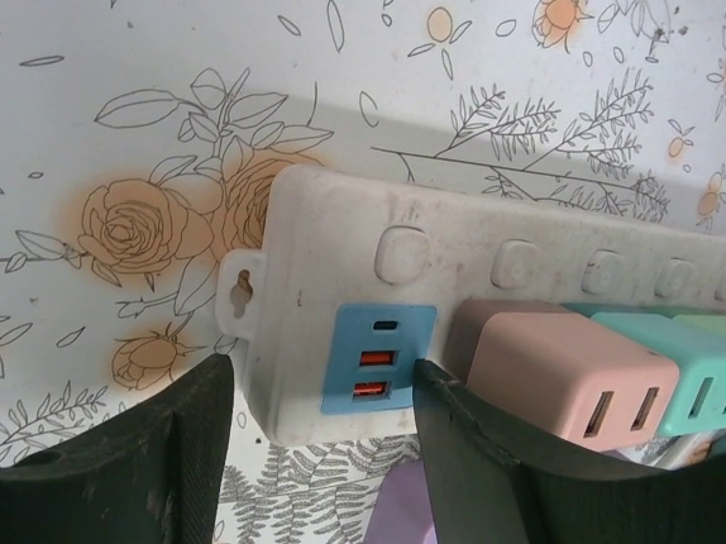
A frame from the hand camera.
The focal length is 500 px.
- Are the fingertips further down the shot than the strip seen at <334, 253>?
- yes
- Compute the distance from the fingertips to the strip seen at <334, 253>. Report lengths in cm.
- ~4 centimetres
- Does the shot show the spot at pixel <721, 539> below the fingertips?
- yes
